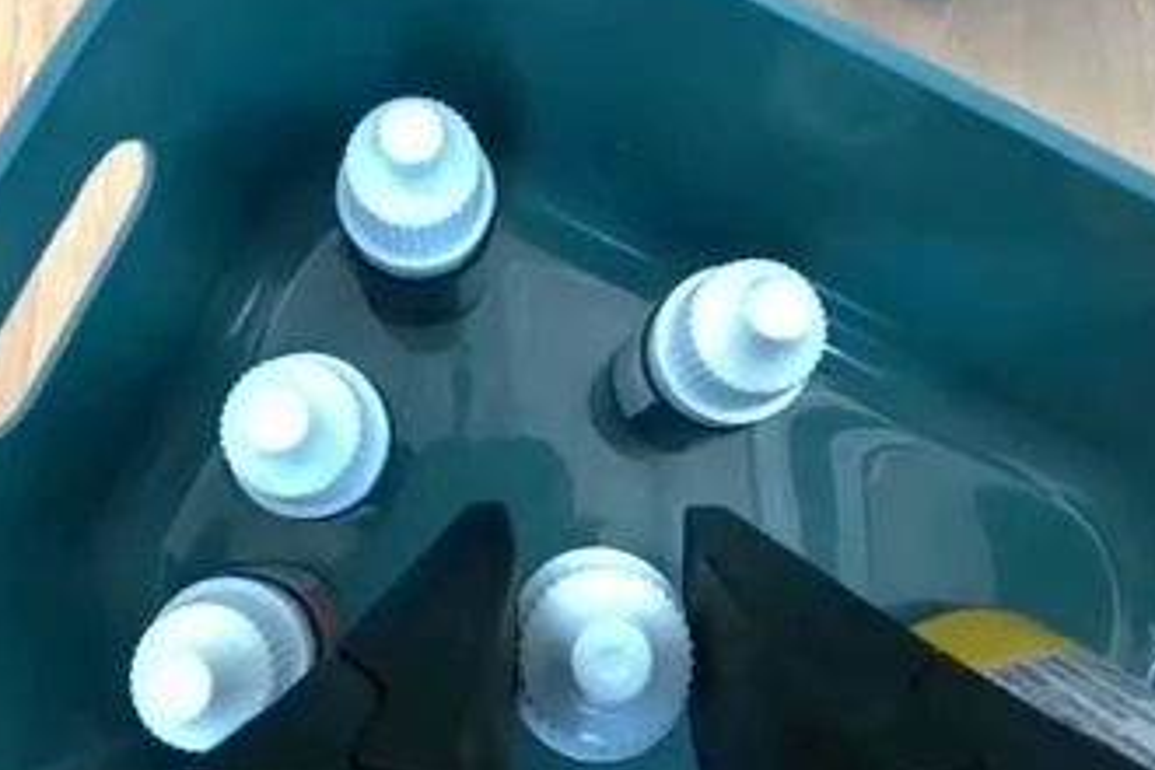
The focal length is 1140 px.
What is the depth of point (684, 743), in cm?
14.9
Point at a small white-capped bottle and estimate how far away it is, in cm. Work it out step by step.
Position in the image: (306, 435)
Edge pixels: (222, 435), (390, 435)
Apparent span = 390 - 222 = 168 px
Actual span ~ 1.7 cm
Distance = focal length * actual span / apparent span = 1140 * 1.7 / 168 = 11.5 cm
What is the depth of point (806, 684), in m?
0.072
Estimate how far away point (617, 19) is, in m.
0.114
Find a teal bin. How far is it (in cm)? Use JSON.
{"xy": [1139, 435], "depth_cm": 13.8}
